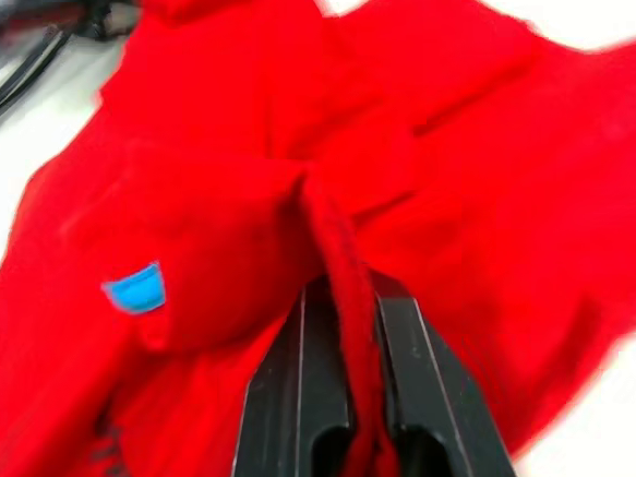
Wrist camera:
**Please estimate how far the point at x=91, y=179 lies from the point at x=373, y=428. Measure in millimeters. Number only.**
140

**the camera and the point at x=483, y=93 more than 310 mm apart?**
nope

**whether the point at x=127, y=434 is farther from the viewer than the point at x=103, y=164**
nope

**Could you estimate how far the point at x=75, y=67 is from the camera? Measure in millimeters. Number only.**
294

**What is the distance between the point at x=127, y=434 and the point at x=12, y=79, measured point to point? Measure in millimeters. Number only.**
299

